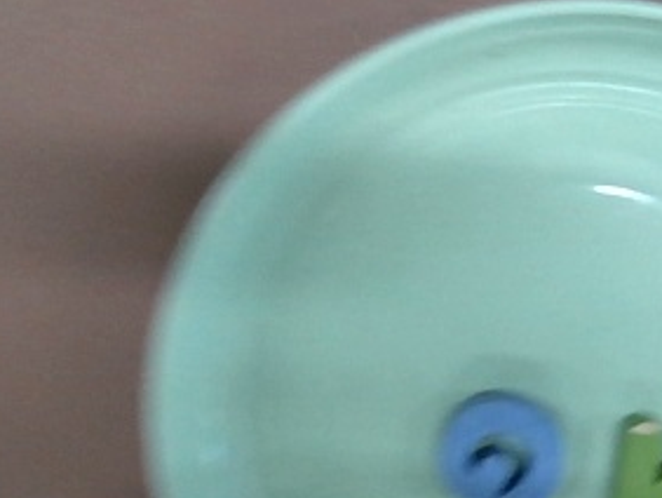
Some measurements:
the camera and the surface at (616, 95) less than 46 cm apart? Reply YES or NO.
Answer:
YES
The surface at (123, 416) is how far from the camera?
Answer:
24.6 cm
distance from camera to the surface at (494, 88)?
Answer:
20.7 cm
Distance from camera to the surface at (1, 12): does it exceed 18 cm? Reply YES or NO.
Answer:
YES
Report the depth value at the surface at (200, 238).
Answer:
21.6 cm
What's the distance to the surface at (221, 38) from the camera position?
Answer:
22.7 cm
